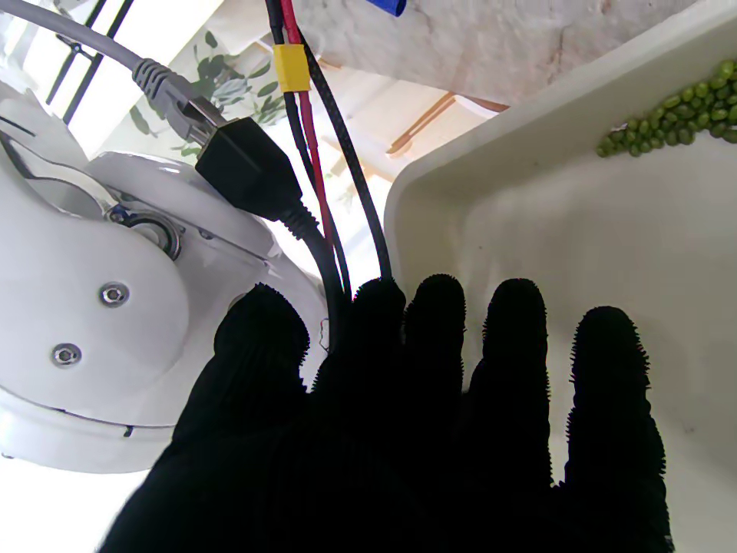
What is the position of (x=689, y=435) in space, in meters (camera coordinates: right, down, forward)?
(0.125, 0.062, 0.151)

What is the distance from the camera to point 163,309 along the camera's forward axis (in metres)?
0.133

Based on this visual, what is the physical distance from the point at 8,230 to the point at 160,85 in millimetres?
68

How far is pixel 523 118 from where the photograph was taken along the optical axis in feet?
0.592

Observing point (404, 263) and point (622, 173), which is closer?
point (622, 173)

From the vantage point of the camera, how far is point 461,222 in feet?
0.849

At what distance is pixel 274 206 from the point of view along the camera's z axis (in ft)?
0.513

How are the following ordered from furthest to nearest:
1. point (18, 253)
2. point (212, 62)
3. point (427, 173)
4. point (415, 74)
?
point (212, 62) → point (415, 74) → point (427, 173) → point (18, 253)

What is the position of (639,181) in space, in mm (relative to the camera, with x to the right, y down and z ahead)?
(119, -42, 175)

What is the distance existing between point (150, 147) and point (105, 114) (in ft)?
0.555

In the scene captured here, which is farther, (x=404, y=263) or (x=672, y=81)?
(x=404, y=263)

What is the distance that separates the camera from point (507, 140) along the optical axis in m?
0.193

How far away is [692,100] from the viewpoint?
0.147m

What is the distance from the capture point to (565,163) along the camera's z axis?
20.0 cm

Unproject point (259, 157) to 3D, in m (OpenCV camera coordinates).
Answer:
(-0.037, -0.041, 0.150)

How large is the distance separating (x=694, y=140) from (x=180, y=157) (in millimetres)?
1017

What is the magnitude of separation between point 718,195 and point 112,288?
21.2 cm

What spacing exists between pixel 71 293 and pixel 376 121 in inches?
27.06

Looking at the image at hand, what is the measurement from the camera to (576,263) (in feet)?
0.646

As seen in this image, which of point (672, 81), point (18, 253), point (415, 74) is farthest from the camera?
point (415, 74)

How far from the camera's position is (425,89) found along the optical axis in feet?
2.364

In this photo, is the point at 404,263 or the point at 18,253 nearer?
the point at 18,253
